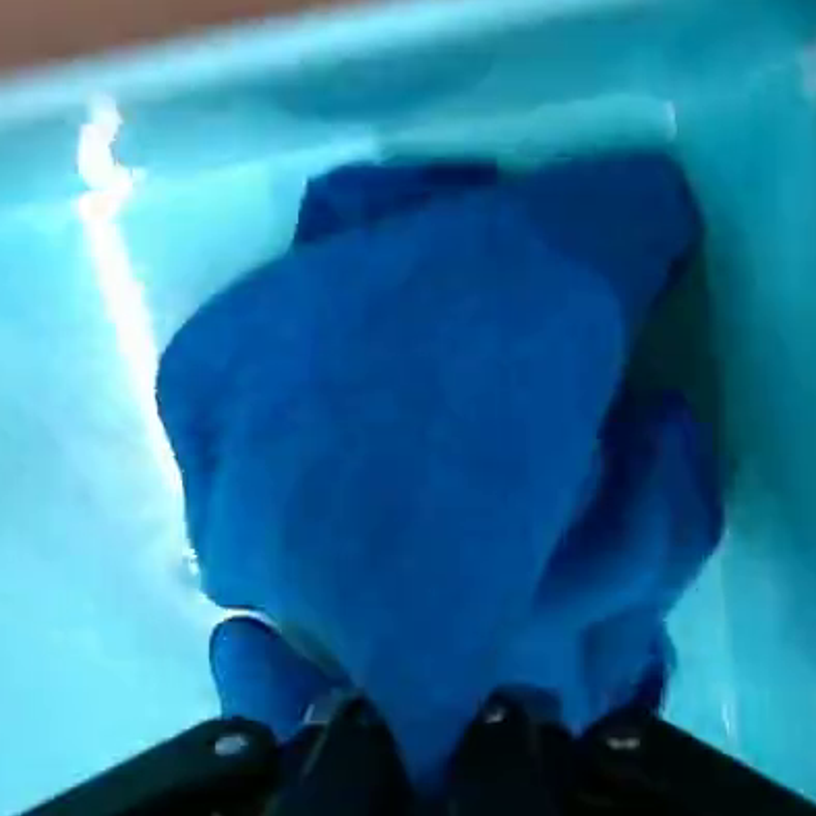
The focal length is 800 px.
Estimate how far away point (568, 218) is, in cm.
18.3
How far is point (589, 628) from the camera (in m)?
0.177
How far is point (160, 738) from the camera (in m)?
0.246
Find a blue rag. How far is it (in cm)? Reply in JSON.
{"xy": [429, 481], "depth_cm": 14.8}
